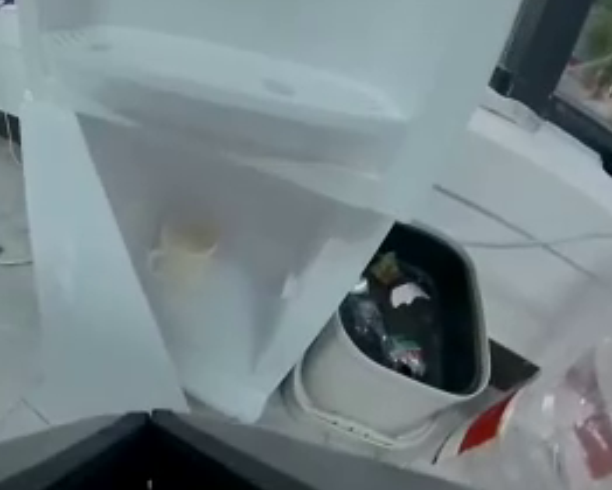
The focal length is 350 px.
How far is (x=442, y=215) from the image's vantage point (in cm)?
55.1

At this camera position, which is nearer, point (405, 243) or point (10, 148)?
point (405, 243)

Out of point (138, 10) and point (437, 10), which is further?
point (138, 10)

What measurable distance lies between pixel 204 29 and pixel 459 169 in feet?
1.351

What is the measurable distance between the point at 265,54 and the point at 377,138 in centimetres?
8.1

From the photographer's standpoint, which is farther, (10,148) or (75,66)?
(10,148)

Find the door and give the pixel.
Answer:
(94, 267)

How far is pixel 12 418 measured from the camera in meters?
0.335

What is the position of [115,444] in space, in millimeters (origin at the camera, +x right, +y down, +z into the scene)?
(-45, 54, 76)

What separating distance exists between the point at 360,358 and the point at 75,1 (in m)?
0.394

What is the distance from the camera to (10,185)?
61.2cm

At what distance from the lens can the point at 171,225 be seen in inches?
18.12

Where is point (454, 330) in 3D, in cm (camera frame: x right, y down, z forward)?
(20.1, 10.9, 49.8)

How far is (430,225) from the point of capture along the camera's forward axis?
0.564 m

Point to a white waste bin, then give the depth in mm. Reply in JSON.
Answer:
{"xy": [407, 323], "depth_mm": 516}

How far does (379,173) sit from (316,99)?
2.02 inches

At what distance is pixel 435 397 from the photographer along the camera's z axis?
0.379 metres

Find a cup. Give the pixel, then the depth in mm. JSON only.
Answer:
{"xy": [183, 246], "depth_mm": 448}

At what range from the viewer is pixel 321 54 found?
0.192 metres

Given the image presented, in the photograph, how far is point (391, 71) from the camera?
0.188 meters
